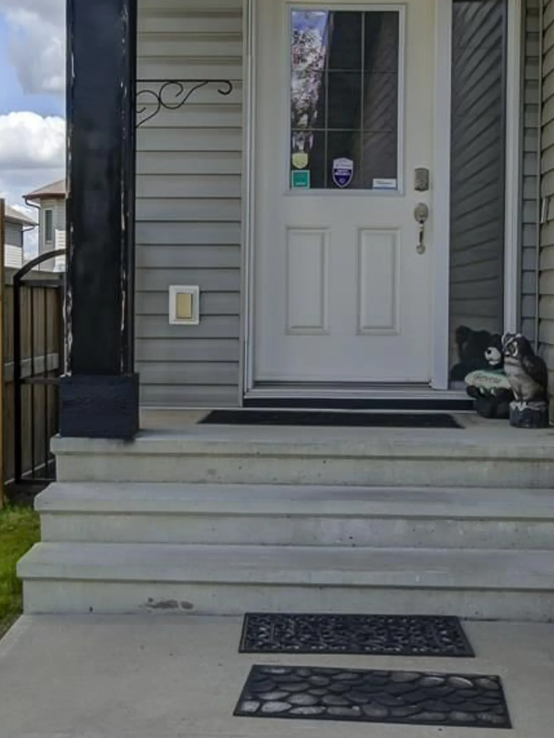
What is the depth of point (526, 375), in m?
4.02
